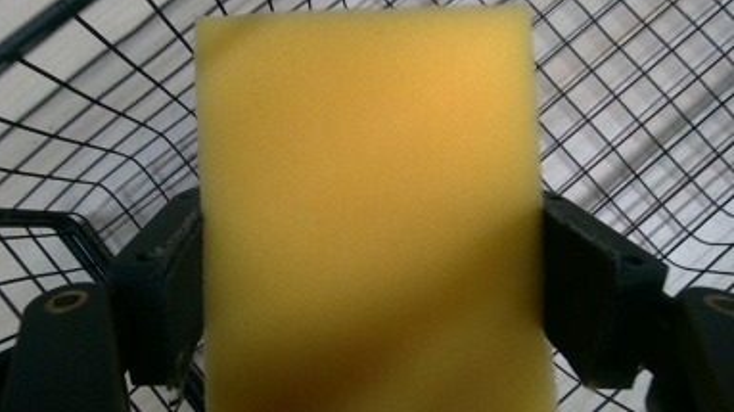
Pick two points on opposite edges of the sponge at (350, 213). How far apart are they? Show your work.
Physical size ≈ 6.4 cm
Opposite edges: (204, 218), (539, 208)
Size in the image = √((539 − 204)² + (218 − 208)²) = 335 px
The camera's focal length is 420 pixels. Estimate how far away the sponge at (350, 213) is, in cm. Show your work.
Distance = focal length × physical size ÷ size in the image = 420 × 6.4 ÷ 335 = 8.0 cm
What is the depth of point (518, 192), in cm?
7.9
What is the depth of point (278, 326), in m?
0.08
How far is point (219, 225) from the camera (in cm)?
7.9
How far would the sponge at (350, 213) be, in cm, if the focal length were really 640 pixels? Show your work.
Distance = focal length × physical size ÷ size in the image = 640 × 6.4 ÷ 335 = 12.2 cm
